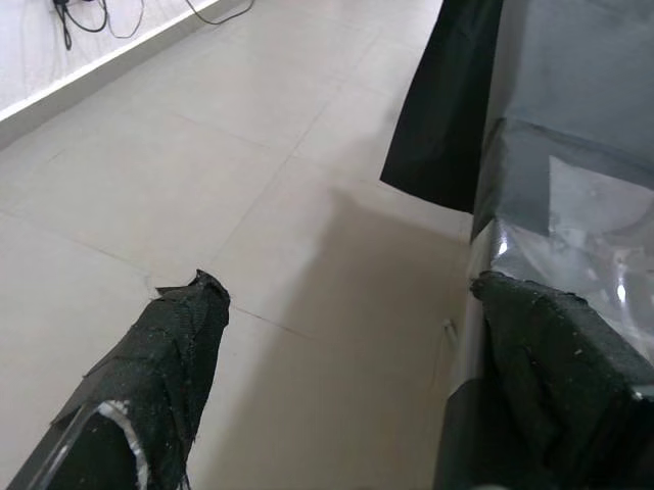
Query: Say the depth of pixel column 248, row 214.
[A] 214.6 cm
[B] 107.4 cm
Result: B
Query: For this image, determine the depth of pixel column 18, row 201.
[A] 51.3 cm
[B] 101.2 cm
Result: B
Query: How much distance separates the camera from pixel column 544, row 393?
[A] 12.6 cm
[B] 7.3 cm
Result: B
